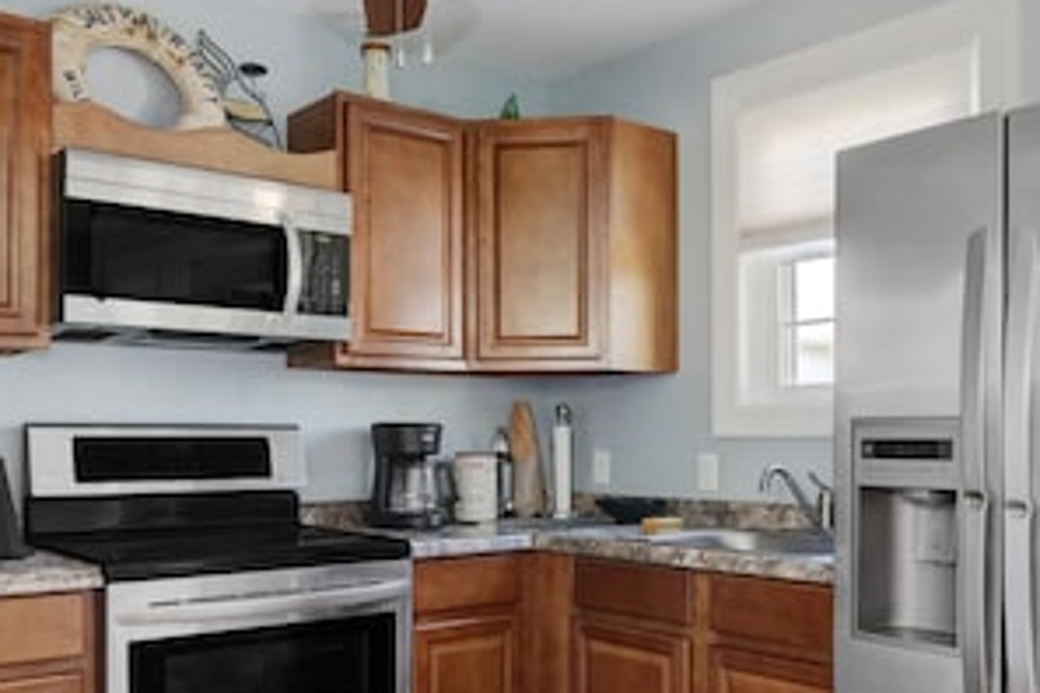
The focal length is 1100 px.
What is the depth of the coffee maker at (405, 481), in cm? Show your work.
Opposite edges: (410, 421), (410, 529)
Physical size ≈ 34.5 cm
Size in the image = 529 - 421 = 108 px
Depth = focal length × physical size / size in the image = 1100 × 34.5 / 108 = 351.4 cm
